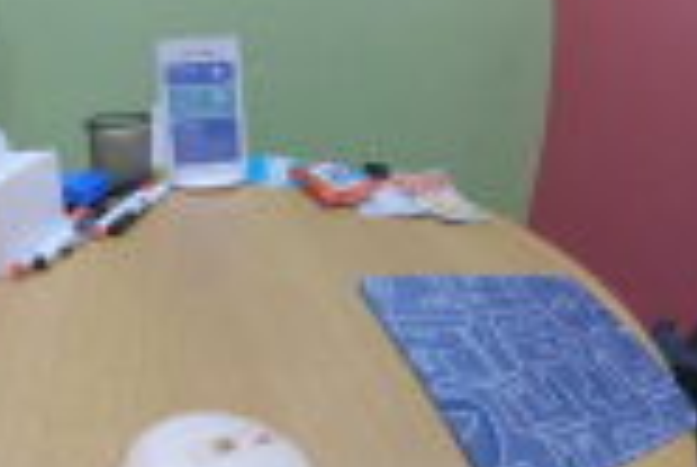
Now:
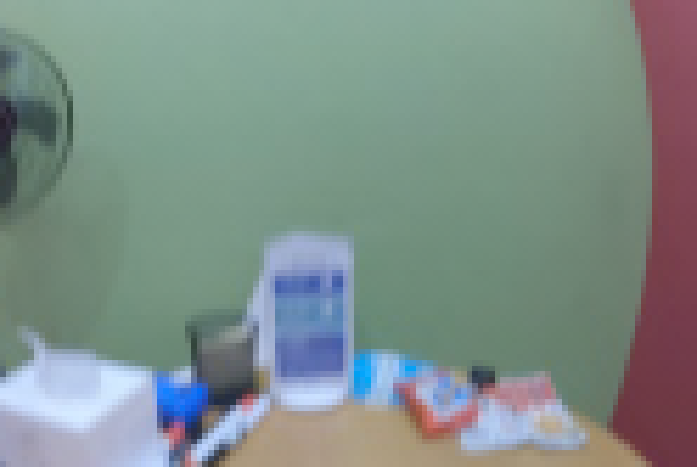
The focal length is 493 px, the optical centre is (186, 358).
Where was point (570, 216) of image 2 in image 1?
[463, 69]
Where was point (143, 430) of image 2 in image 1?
[49, 201]
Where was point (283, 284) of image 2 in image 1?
[176, 74]
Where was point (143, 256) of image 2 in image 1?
[32, 110]
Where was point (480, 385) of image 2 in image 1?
[374, 175]
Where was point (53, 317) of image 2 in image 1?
out of view
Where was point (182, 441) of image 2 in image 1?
[87, 217]
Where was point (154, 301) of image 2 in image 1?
hidden
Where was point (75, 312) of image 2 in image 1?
out of view
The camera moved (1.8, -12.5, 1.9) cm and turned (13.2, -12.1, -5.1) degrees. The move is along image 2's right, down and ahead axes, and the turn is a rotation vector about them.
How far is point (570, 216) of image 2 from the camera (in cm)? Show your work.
Match in image 1: (463, 69)
Lens distortion: too large to triangulate
Depth ≈ 109.6 cm
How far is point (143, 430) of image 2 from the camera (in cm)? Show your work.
Match in image 1: (49, 201)
Lens distortion: too large to triangulate
Depth ≈ 50.0 cm
